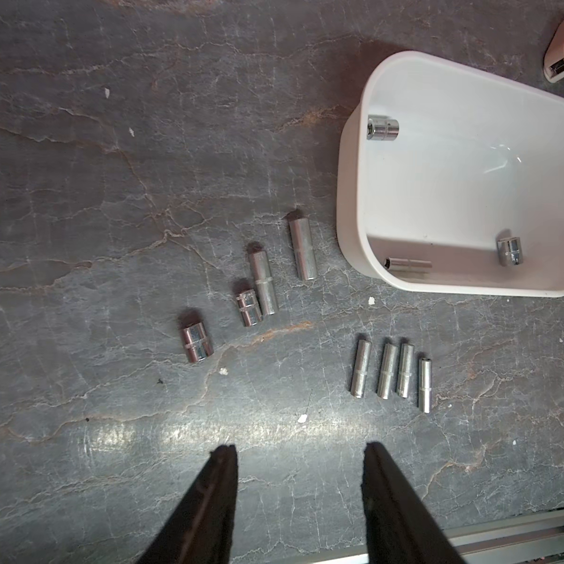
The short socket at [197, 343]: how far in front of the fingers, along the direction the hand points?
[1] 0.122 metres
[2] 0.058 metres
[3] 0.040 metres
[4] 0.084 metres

[1] 0.122 metres

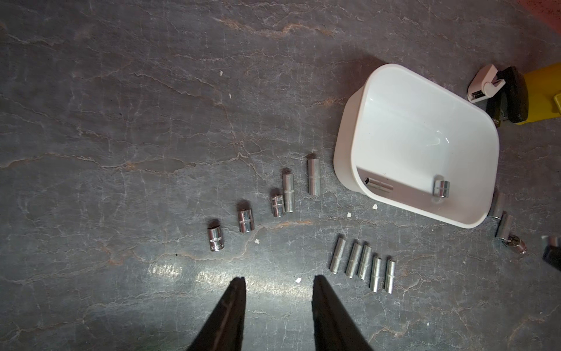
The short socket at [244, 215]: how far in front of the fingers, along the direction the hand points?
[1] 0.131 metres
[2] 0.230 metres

[1] 0.131 metres

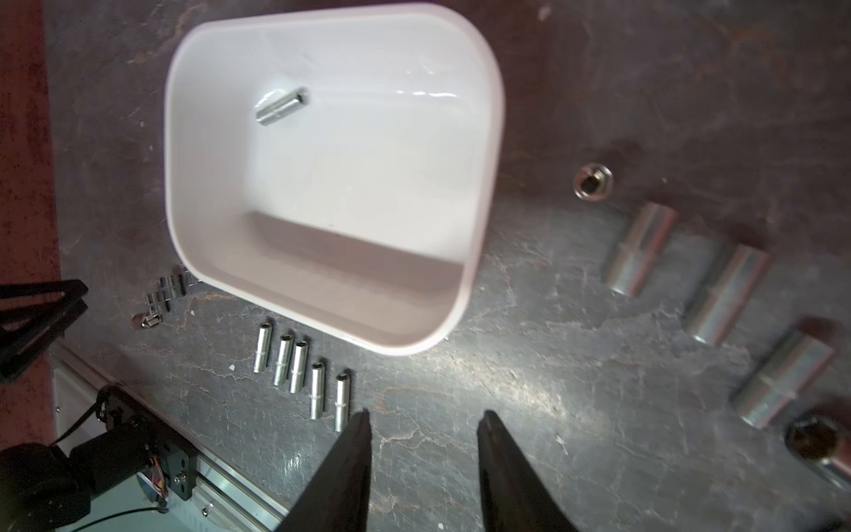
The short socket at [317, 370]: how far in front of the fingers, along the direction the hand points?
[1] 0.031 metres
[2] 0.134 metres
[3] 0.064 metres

[2] 0.134 metres

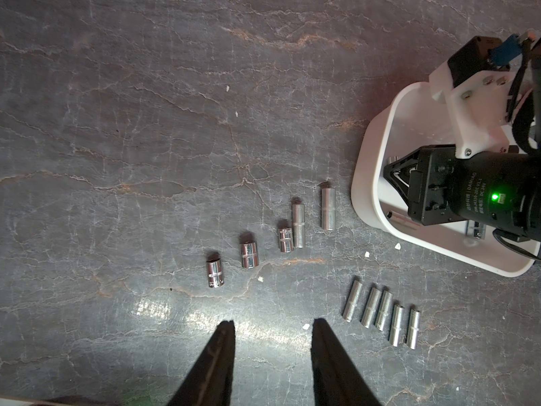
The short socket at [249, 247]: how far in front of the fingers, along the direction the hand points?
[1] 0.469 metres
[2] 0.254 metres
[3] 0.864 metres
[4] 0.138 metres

[4] 0.138 metres

